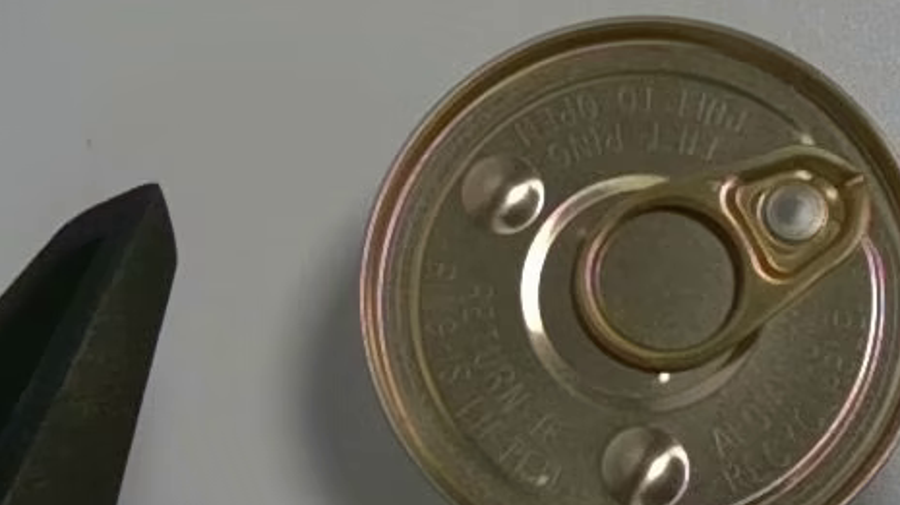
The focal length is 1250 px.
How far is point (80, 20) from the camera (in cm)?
21.9
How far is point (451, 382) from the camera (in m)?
0.148
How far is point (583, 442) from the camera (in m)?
0.146
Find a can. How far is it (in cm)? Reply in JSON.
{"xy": [645, 279], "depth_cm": 15.0}
